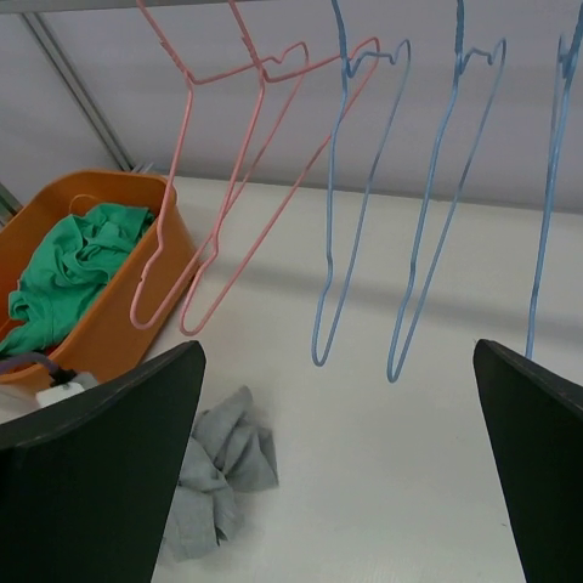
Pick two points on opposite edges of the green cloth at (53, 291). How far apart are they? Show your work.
True span ≈ 26.7 cm
Edge pixels: (6, 356), (117, 204)
Span in pixels = √((117 − 6)² + (356 − 204)²) = 188 px
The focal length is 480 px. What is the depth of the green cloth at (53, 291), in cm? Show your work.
Distance = focal length × true span ÷ span in pixels = 480 × 26.7 ÷ 188 = 68.2 cm
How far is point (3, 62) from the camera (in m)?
0.836
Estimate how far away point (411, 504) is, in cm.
56.1
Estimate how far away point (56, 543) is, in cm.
7.6
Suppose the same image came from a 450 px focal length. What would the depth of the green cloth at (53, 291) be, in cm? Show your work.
Distance = focal length × true span ÷ span in pixels = 450 × 26.7 ÷ 188 = 63.9 cm
